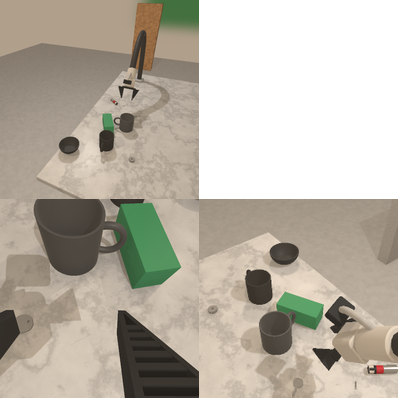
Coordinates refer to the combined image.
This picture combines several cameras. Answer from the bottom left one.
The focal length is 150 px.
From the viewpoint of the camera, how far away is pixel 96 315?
22.1cm

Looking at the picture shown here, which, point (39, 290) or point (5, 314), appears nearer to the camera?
point (5, 314)

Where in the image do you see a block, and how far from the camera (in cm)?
(145, 246), 20.8 cm

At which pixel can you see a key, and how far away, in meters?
(24, 323), 0.202 meters

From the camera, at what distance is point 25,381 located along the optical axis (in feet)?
0.597

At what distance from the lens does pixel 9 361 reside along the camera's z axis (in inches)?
7.38

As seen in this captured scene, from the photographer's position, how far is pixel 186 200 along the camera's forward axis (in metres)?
0.342

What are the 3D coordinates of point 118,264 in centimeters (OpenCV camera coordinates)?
(3.3, -5.8, 25.7)

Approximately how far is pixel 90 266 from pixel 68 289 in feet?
0.162

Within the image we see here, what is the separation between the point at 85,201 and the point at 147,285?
5.91 inches

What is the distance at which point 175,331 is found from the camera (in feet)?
0.746

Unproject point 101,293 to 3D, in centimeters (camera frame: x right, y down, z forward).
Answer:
(0.3, -0.8, 23.4)

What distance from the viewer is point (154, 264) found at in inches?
7.84

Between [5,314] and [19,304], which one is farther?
[19,304]

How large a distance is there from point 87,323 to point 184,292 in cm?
17.3

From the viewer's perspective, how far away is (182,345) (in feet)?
0.726

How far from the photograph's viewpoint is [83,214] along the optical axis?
222 millimetres

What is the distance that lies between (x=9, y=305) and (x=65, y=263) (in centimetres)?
9.7

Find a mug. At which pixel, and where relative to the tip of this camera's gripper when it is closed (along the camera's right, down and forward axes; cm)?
(74, 224), offset (-1.9, -13.4, 14.7)
